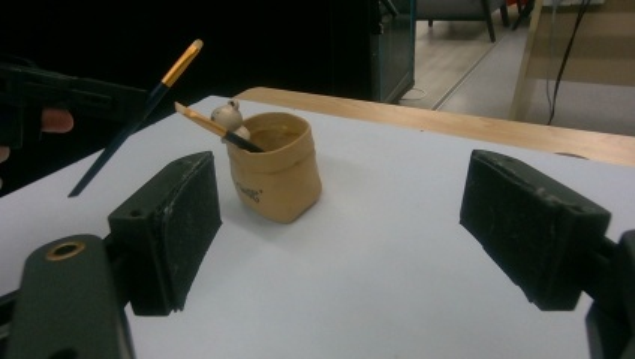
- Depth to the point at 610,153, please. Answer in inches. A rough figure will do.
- About 14 in
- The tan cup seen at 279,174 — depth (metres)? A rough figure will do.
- About 0.26 m
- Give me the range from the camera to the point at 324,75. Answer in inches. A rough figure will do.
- About 58 in
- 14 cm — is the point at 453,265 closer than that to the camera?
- No
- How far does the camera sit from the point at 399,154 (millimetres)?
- About 362 mm
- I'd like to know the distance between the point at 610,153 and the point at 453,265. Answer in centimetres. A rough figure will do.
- About 26 cm
